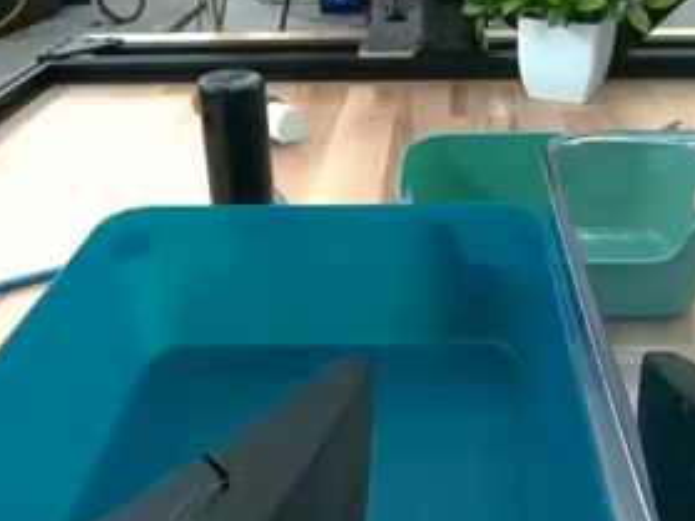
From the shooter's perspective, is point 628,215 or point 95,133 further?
point 95,133

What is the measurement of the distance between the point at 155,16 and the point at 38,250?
454.4cm

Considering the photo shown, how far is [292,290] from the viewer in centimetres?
36.4

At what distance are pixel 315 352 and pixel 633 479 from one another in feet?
0.710

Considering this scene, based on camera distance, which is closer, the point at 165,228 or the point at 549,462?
the point at 549,462

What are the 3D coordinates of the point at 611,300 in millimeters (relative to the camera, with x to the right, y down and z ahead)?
(122, 18, 363)

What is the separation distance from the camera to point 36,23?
4732 mm

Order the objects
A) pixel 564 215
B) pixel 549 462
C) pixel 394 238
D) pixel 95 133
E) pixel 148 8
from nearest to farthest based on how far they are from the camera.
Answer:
pixel 564 215 < pixel 549 462 < pixel 394 238 < pixel 95 133 < pixel 148 8

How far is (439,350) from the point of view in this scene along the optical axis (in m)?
0.365

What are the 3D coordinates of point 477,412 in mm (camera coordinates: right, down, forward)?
(54, 62, 329)

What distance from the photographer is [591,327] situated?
0.204 m

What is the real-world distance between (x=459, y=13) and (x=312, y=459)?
0.668 metres

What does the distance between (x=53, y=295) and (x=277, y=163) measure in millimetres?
288

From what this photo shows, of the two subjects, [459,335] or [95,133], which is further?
[95,133]

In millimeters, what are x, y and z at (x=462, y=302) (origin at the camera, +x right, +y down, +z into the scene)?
(52, 19, 359)

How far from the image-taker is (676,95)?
2.134ft

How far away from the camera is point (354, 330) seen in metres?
0.370

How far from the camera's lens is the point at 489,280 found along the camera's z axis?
0.354 meters

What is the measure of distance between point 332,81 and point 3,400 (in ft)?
1.696

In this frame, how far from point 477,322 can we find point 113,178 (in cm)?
30.4

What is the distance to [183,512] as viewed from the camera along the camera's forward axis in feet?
0.217

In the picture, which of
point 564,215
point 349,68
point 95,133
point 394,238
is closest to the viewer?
point 564,215

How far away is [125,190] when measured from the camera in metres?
0.543
